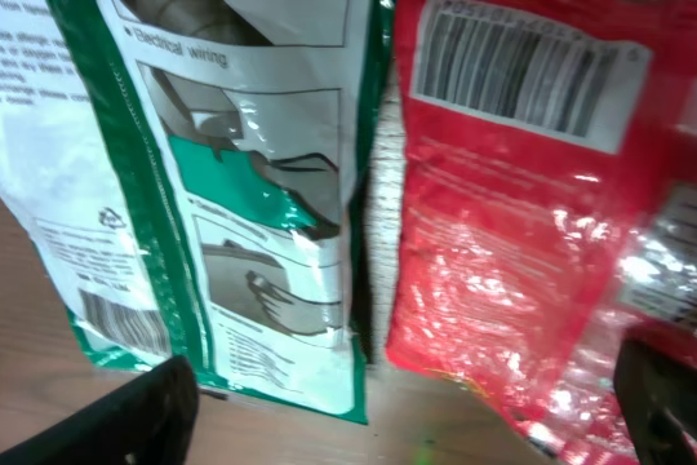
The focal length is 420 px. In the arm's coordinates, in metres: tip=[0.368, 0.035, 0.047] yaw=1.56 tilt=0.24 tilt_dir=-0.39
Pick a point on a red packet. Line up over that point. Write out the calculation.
Red packet: pixel (528, 258)
Where the gripper would land: (405, 283)
Error right in the picture ≈ 0.029 m
Error up in the picture ≈ 0.023 m
Picture right, in the arm's axes = (cos(yaw), sin(yaw)) = (cos(1.56), sin(1.56)) = (0.011, 1.000)
Picture up, in the arm's axes = (-sin(yaw), cos(yaw)) = (-1.000, 0.011)
Move = error right × picture right + error up × picture up = 0.029 × (0.011, 1.000) + 0.023 × (-1.000, 0.011) = (-0.023, 0.029) m
Target = tip + move = (0.368, 0.035) + (-0.023, 0.029) = (0.345, 0.064) m
Length of the move = √((-0.023)² + 0.029²) = 0.037 m
Lined up before the move (within 0.02 m)? 0.037 ≥ 0.02, so no
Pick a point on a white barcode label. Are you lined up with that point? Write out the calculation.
White barcode label: pixel (522, 80)
Where the gripper would land: (405, 283)
Error right in the picture ≈ 0.021 m
Error up in the picture ≈ 0.061 m
Picture right, in the arm's axes = (cos(yaw), sin(yaw)) = (cos(1.56), sin(1.56)) = (0.011, 1.000)
Picture up, in the arm's axes = (-sin(yaw), cos(yaw)) = (-1.000, 0.011)
Move = error right × picture right + error up × picture up = 0.021 × (0.011, 1.000) + 0.061 × (-1.000, 0.011) = (-0.061, 0.022) m
Target = tip + move = (0.368, 0.035) + (-0.061, 0.022) = (0.307, 0.057) m
Length of the move = √((-0.061)² + 0.022²) = 0.065 m
Lined up (within 0.02 m)? 0.065 ≥ 0.02, so no
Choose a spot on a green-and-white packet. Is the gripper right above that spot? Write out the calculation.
Green-and-white packet: pixel (231, 194)
Where the gripper would land: (405, 283)
Error right in the picture ≈ -0.047 m
Error up in the picture ≈ 0.025 m
Picture right, in the arm's axes = (cos(yaw), sin(yaw)) = (cos(1.56), sin(1.56)) = (0.011, 1.000)
Picture up, in the arm's axes = (-sin(yaw), cos(yaw)) = (-1.000, 0.011)
Move = error right × picture right + error up × picture up = -0.047 × (0.011, 1.000) + 0.025 × (-1.000, 0.011) = (-0.026, -0.047) m
Target = tip + move = (0.368, 0.035) + (-0.026, -0.047) = (0.342, -0.012) m
Length of the move = √((-0.026)² + (-0.047)²) = 0.054 m
Lined up (within 0.02 m)? 0.054 ≥ 0.02, so no
